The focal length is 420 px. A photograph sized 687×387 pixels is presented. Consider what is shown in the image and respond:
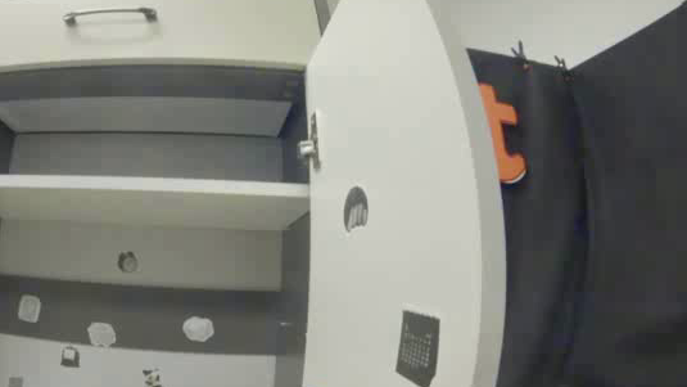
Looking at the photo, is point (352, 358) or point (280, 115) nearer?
point (352, 358)

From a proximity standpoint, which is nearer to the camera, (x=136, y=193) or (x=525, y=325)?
(x=136, y=193)

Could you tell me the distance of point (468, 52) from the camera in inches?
41.49

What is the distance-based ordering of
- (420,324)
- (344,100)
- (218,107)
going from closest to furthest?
(420,324)
(344,100)
(218,107)

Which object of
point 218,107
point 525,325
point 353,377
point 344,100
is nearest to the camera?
point 353,377

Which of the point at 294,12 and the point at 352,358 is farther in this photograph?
the point at 294,12

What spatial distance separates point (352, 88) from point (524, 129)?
81.8cm

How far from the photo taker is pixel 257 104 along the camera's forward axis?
0.578 meters

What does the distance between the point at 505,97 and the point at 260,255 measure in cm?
78.0

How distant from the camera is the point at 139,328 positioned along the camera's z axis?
562mm

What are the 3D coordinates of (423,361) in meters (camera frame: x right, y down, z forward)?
(0.046, 0.091, 0.192)

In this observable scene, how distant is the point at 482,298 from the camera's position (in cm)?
16.3

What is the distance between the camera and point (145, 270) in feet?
1.948

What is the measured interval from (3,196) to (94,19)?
0.281m

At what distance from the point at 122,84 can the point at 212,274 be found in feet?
1.202

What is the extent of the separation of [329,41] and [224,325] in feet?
1.638

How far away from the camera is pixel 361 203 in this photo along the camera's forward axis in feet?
0.982

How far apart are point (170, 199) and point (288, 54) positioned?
239 millimetres

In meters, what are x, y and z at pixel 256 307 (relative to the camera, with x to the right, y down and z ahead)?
(-0.135, 0.211, 0.638)

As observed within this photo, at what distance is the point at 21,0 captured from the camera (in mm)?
370

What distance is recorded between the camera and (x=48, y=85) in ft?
1.333

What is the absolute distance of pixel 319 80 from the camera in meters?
0.417

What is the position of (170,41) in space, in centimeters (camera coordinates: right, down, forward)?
(-18.1, -20.2, 41.4)
